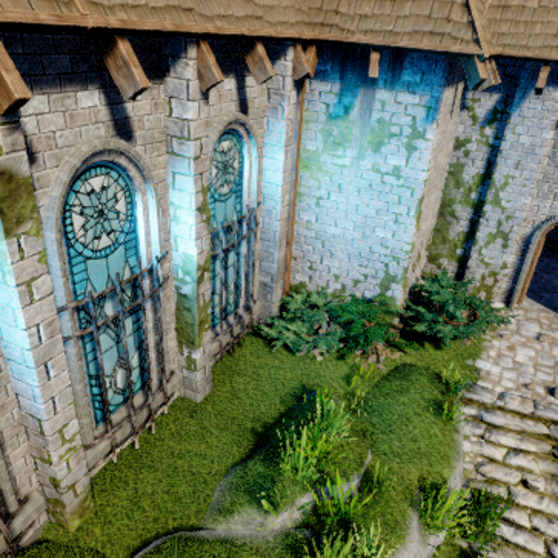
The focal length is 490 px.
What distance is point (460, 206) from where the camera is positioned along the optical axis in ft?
41.3

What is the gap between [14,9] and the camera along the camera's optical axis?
414cm

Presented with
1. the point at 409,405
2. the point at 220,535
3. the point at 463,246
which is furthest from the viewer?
the point at 463,246

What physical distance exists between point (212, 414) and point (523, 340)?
788cm

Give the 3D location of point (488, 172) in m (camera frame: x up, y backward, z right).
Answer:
(2.53, -12.03, 5.10)

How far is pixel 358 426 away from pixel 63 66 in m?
6.99

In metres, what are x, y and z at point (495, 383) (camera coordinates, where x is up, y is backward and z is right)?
(-2.33, -10.52, 4.79)

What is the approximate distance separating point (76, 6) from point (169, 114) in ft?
7.11

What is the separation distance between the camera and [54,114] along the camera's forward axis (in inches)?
210

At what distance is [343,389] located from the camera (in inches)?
385

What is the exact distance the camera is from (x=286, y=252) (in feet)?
38.0

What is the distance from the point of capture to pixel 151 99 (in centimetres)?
660

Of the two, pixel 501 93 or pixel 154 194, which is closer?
pixel 154 194

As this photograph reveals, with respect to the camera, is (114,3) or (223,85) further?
(223,85)

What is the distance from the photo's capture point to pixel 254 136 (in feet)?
29.8

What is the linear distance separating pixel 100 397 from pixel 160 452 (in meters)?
1.41

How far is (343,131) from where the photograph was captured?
10199 millimetres

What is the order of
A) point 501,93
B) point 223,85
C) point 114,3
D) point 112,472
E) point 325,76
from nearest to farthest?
1. point 114,3
2. point 112,472
3. point 223,85
4. point 325,76
5. point 501,93

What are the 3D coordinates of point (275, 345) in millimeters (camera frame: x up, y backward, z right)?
(-1489, -10743, -57)

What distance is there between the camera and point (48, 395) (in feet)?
18.0

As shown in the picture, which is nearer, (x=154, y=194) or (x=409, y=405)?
(x=154, y=194)

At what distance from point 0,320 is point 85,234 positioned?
59.3 inches

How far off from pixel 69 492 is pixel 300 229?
725 centimetres
